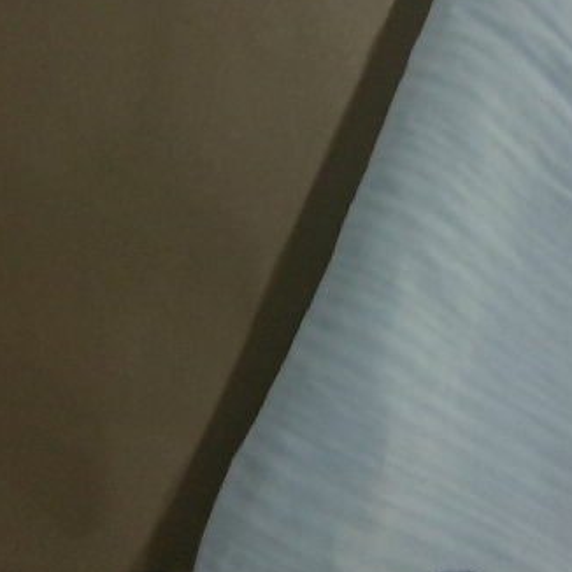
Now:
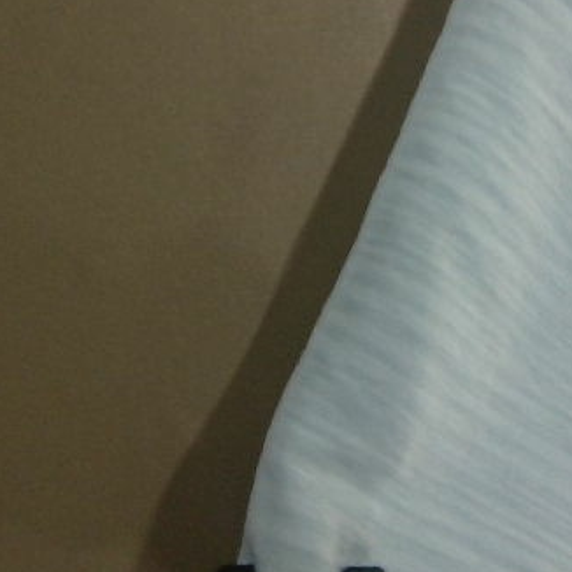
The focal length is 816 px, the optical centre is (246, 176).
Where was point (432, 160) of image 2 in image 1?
[396, 193]
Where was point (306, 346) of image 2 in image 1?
[292, 360]
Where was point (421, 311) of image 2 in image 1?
[393, 326]
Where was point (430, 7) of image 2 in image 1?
[394, 58]
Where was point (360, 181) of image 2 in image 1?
[336, 214]
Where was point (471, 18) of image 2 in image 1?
[431, 66]
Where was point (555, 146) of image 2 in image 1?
[509, 175]
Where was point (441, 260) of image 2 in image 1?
[409, 280]
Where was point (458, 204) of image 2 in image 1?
[423, 230]
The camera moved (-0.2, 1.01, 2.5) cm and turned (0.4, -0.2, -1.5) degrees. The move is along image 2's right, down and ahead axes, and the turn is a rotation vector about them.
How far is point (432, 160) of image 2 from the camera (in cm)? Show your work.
In image 1: (396, 193)
Lens distortion: small
Corrected for the turn = (396, 193) rotated by (-0.4, 0.2, 1.5) degrees = (398, 203)
Parallax in y = 203 − 160 = 43 px
Pixels from centre = 203 − 176 = 27 px
Depth = (focal length × move down − pixels from centre × move ahead) ÷ parallax = (816 × 1.01 − 27 × 2.5) ÷ 43 = (824.16 − 67.5) ÷ 43 = 756.66 ÷ 43 = 17.6 cm
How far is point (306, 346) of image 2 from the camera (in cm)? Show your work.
In image 1: (292, 360)
Lens distortion: small
Corrected for the turn = (292, 360) rotated by (-0.4, 0.2, 1.5) degrees = (290, 367)
Parallax in y = 367 − 346 = 21 px
Pixels from centre = 367 − 176 = 191 px
Depth = (focal length × move down − pixels from centre × move ahead) ÷ parallax = (816 × 1.01 − 191 × 2.5) ÷ 21 = (824.16 − 477.5) ÷ 21 = 346.66 ÷ 21 = 16.5 cm
